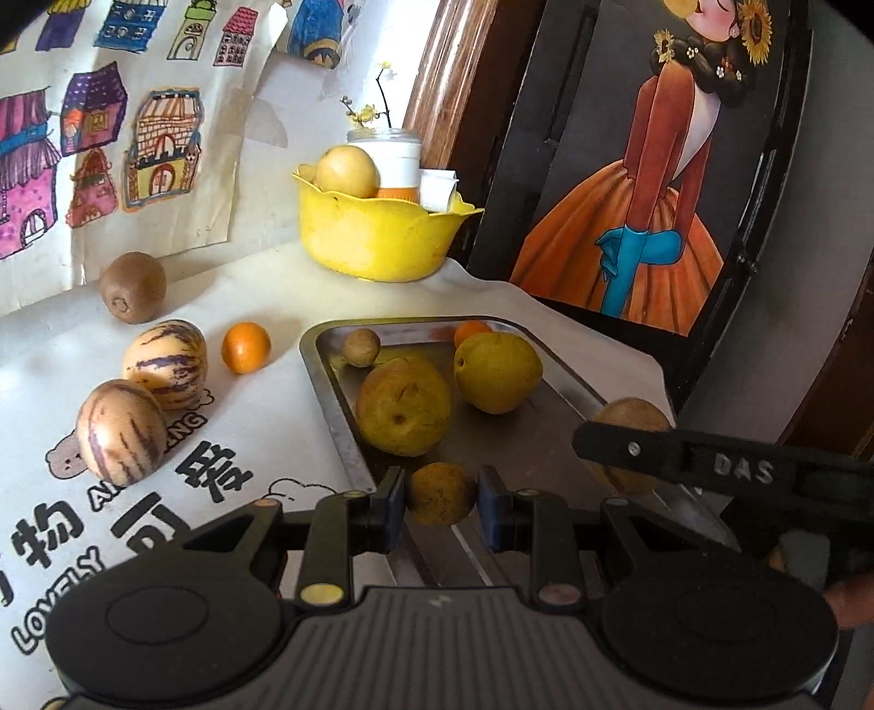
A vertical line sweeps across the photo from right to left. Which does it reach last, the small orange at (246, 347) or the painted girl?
The small orange

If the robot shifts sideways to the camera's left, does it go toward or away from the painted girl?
Away from

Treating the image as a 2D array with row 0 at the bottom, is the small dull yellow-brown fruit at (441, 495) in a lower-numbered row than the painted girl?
Yes

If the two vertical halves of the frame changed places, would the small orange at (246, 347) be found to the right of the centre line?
Yes

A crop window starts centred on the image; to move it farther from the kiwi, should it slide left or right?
Right

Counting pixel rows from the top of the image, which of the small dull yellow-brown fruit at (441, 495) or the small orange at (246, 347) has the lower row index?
The small orange

